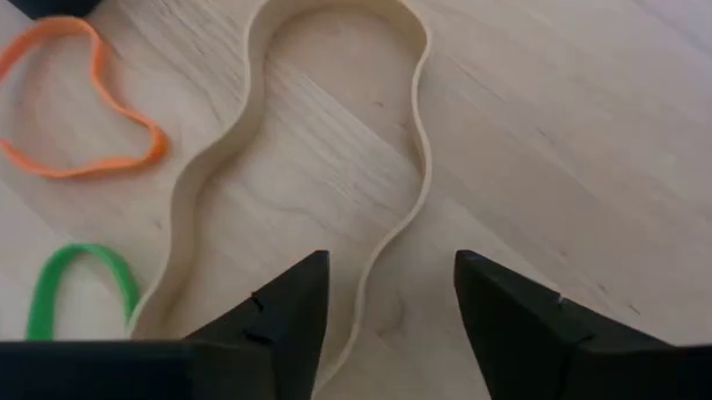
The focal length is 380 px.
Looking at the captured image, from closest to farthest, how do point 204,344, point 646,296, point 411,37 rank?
1. point 204,344
2. point 646,296
3. point 411,37

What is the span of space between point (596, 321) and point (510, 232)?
5.5 cm

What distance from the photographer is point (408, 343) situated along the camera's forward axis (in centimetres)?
11.4

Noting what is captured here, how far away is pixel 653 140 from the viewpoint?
12.2 centimetres

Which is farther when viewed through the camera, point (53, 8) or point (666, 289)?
point (53, 8)

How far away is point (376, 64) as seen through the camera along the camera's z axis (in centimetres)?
13.2

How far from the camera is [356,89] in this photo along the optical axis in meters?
0.130

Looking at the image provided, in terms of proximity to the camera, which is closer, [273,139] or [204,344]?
[204,344]

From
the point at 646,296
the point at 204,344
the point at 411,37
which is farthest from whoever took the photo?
the point at 411,37

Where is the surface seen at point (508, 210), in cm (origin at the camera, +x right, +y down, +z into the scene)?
(4.9, 0.3, 12.0)

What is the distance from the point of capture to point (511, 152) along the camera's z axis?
0.124 m

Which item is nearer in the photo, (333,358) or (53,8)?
(333,358)

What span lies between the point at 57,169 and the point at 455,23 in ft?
0.492

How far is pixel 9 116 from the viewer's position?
0.448 ft

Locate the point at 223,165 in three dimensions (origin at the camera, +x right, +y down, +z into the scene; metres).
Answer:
(-0.045, -0.012, 0.126)

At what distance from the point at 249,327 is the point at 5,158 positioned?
13.4 centimetres

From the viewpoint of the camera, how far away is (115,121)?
0.440ft

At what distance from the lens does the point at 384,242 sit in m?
0.118

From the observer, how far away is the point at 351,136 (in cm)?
12.7

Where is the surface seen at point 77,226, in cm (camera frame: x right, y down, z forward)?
(-9.5, 0.9, 12.7)

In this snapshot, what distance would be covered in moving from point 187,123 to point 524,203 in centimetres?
11.7

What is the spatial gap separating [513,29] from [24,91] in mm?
179
